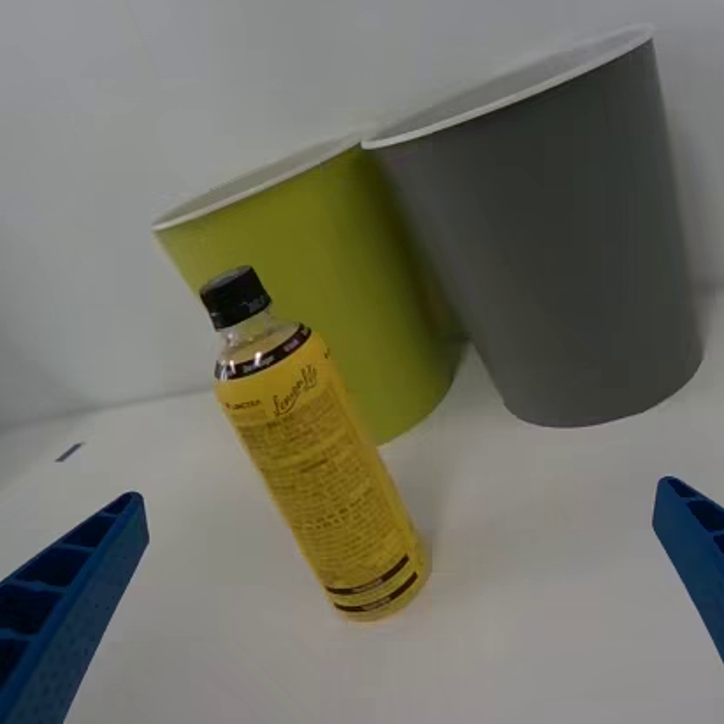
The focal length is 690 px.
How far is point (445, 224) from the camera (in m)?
0.43
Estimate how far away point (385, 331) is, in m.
0.54
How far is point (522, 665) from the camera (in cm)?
32.4
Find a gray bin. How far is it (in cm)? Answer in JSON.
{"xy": [564, 252], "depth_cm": 41.9}
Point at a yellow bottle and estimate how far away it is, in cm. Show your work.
Position in the image: (315, 461)
Endpoints: (221, 274), (393, 612)
Size in the image = sqrt((393 - 221)**2 + (612 - 274)**2) = 379 px
True size ~ 20.9 cm
Depth = focal length * true size / size in the image = 690 * 20.9 / 379 = 38.1 cm
